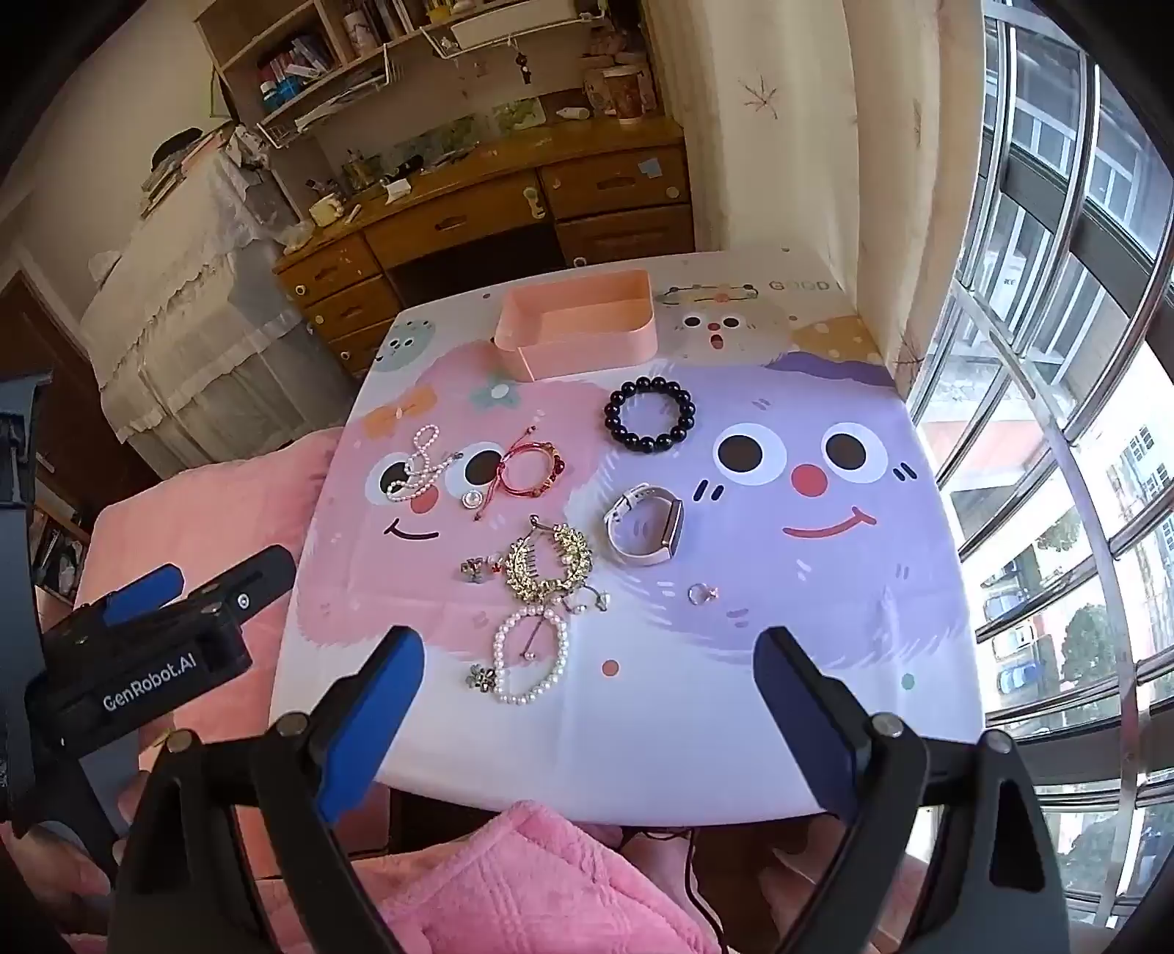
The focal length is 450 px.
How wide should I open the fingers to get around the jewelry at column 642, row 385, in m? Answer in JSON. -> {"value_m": 0.085}
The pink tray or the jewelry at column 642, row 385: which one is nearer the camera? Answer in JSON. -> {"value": "jewelry"}
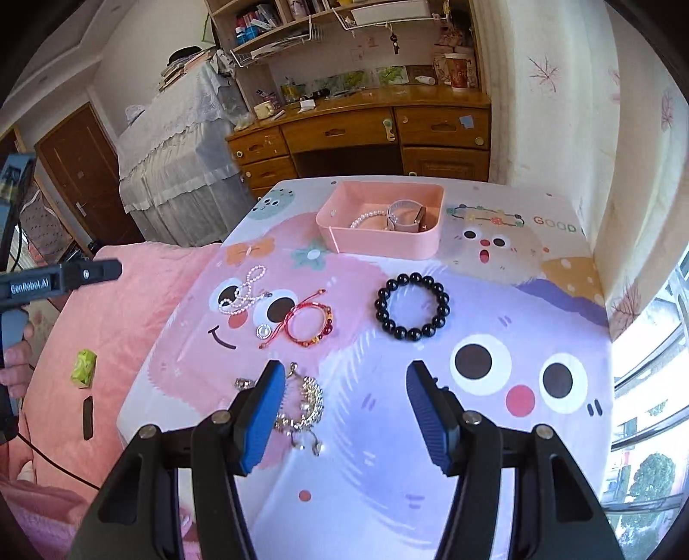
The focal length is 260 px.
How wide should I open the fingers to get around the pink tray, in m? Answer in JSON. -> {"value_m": 0.184}
